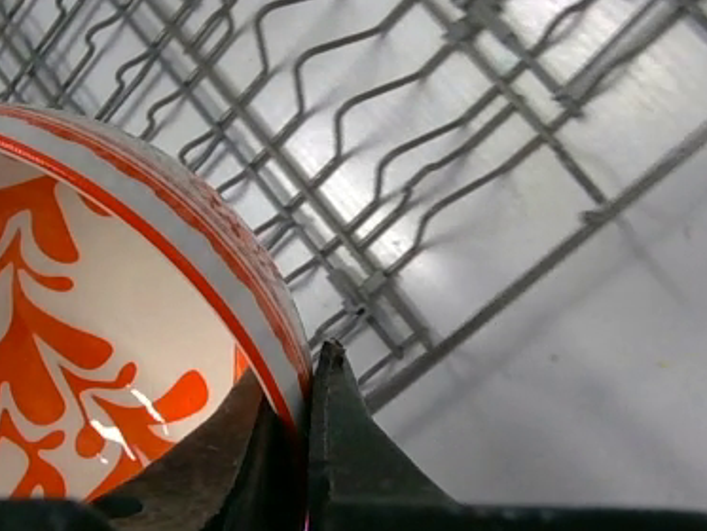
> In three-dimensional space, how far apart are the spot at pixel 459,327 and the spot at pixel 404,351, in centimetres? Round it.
roughly 3 centimetres
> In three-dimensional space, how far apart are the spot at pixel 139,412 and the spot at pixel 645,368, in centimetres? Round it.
roughly 22 centimetres
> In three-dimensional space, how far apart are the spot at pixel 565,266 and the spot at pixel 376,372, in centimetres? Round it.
roughly 10 centimetres
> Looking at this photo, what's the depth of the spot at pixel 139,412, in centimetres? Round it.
roughly 18 centimetres
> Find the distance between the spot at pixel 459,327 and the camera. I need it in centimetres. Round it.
roughly 34 centimetres
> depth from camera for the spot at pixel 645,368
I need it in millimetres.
roughly 315 millimetres
